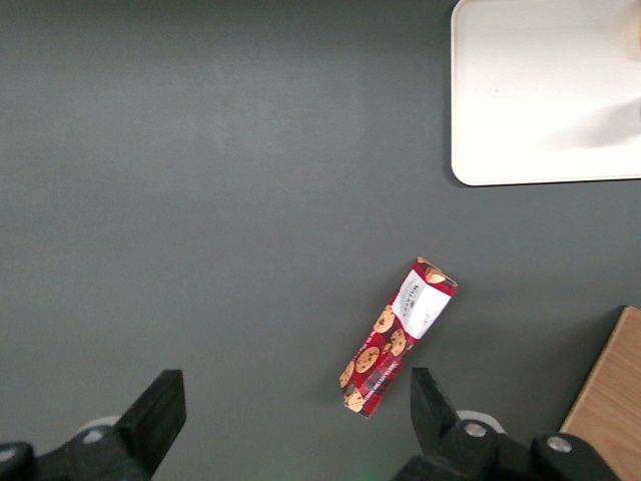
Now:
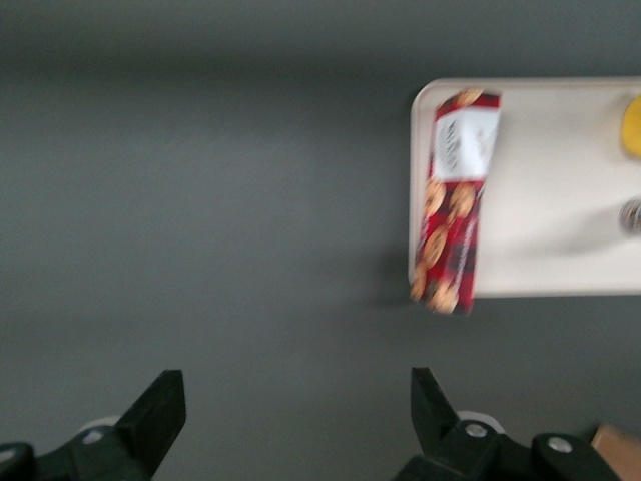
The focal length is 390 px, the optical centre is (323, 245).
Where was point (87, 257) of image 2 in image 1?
[173, 166]
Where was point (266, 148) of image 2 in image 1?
[323, 64]
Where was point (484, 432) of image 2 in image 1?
on the gripper
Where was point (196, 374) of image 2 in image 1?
[266, 267]
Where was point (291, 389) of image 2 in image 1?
[348, 278]
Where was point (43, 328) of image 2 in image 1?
[137, 230]
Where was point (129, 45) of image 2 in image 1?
out of view
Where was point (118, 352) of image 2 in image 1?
[199, 249]
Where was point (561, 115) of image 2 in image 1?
[583, 18]
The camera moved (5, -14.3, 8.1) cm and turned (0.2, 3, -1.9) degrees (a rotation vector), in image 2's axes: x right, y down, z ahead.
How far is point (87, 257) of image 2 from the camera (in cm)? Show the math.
Same point in image 1: (173, 166)
Lens distortion: small
Corrected for the turn = (173, 166) rotated by (-0.2, -3, 1.9) degrees = (152, 160)
Disparity in y = 160 - 257 = -97 px
Pixels from centre = 160 - 245 = -85 px
Depth = (focal length * move down - pixels from centre * move ahead) / disparity = (390 * (-14.3) - (-85) * 8.1) / (-97) = (-5577 - (-688.5)) / (-97) = -4888.5 / (-97) = 50.4 cm
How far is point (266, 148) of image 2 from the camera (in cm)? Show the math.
Same point in image 1: (323, 64)
Lens distortion: small
Corrected for the turn = (323, 64) rotated by (-0.2, -3, 1.9) degrees = (309, 65)
Disparity in y = 65 - 148 = -83 px
Pixels from centre = 65 - 245 = -180 px
Depth = (focal length * move down - pixels from centre * move ahead) / disparity = (390 * (-14.3) - (-180) * 8.1) / (-83) = (-5577 - (-1458)) / (-83) = -4119 / (-83) = 49.6 cm
